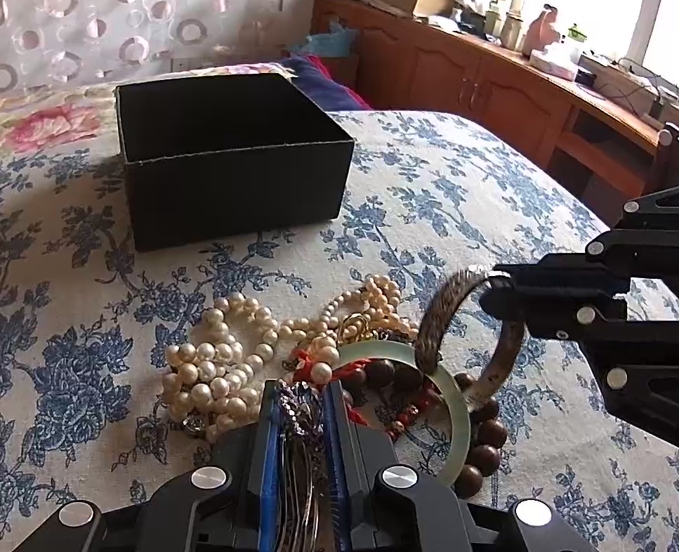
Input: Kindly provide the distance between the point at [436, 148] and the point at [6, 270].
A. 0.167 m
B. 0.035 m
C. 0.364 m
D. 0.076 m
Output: C
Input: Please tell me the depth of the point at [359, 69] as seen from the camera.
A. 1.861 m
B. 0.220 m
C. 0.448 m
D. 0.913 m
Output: A
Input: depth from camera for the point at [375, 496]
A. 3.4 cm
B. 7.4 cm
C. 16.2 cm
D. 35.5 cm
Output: B
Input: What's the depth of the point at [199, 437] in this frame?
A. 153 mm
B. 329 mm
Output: A
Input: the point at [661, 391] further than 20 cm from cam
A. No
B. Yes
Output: A
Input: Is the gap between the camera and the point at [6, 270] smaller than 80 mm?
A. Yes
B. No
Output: B
